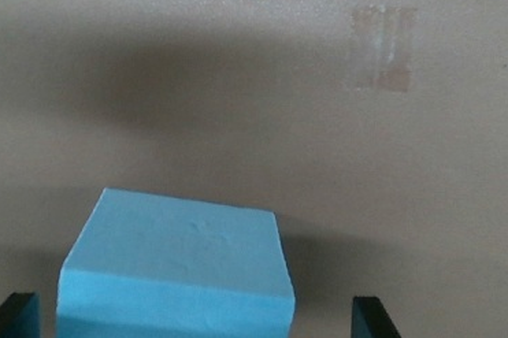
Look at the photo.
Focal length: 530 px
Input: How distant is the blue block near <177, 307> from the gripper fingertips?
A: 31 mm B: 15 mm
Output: A
